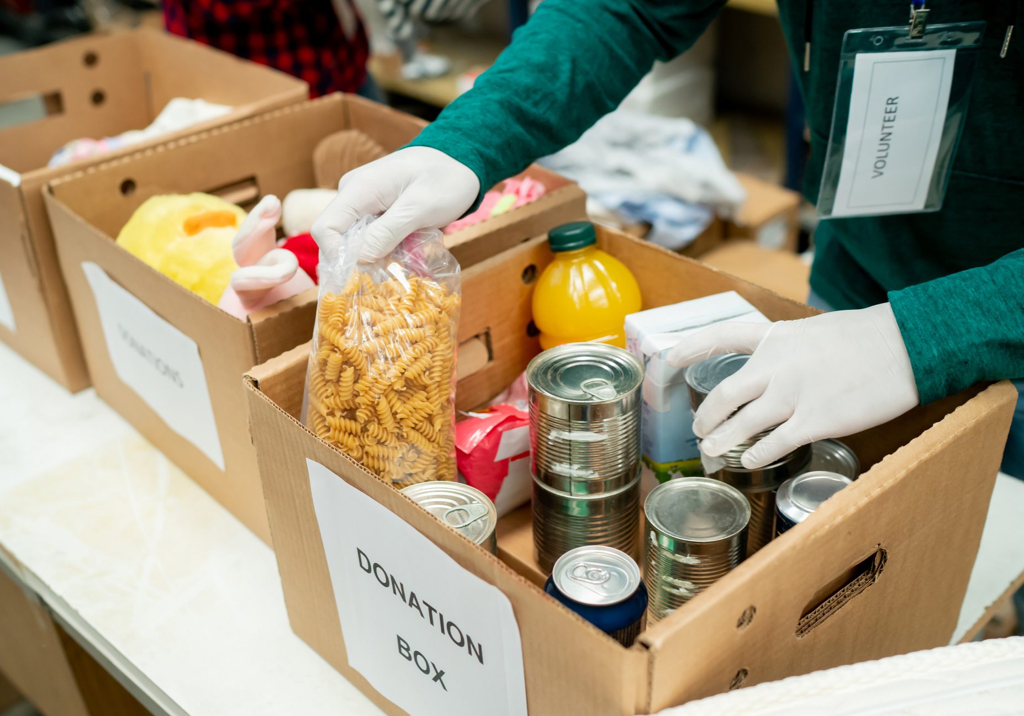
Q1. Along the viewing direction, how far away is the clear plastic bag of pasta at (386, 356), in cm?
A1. about 98.0 centimetres

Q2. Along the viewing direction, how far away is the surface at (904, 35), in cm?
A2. about 104.4 centimetres

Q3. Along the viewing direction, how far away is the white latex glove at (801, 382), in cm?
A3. about 92.4 centimetres

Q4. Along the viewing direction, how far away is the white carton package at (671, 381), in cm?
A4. about 102.5 centimetres

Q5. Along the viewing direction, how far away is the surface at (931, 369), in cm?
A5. about 90.1 centimetres

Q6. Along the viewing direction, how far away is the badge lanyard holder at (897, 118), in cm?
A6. about 107.9 centimetres

